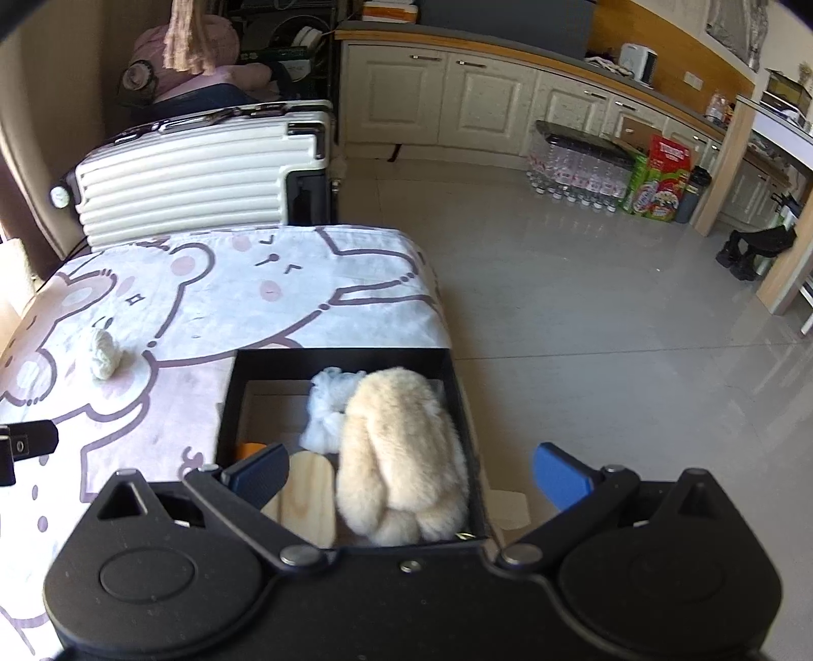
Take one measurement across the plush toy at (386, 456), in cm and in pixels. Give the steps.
Actual size ≈ 9.8 cm
Endpoints: (340, 456), (464, 456)
Size in the image = 464 − 340 = 124 px
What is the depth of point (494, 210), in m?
1.12
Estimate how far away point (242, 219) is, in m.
0.57
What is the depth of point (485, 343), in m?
0.71
